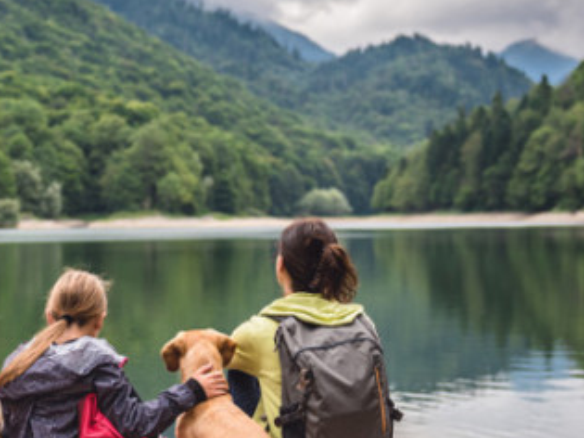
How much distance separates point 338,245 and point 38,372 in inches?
63.9

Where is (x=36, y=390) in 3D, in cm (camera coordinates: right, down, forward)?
(-124, 84, 359)

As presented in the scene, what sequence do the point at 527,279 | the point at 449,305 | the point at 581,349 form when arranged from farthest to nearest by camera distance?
the point at 527,279, the point at 449,305, the point at 581,349

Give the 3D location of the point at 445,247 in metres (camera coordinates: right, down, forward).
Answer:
(9.16, 1.77, 48.22)

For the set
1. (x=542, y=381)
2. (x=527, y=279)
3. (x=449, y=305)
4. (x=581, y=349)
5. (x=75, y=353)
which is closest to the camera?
(x=75, y=353)

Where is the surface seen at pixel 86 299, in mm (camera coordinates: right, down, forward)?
(-1045, 410, 3798)

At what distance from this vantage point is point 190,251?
4636cm

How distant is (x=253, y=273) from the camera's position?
99.4 ft

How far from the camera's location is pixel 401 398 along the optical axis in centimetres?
1189

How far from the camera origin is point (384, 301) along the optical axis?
22503mm

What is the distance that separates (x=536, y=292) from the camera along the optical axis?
79.6 feet

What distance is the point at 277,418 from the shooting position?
12.6ft

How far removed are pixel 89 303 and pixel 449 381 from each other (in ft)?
33.7

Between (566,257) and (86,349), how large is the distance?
34.8 metres

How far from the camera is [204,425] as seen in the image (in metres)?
3.65

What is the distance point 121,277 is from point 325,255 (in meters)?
25.3

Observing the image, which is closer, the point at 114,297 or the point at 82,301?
the point at 82,301

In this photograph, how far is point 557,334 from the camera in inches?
687

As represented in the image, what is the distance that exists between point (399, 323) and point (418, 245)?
107 feet

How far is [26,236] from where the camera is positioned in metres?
70.7

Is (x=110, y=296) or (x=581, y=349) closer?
(x=581, y=349)

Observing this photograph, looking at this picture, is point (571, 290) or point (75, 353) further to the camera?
point (571, 290)

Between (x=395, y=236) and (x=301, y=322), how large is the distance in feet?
213
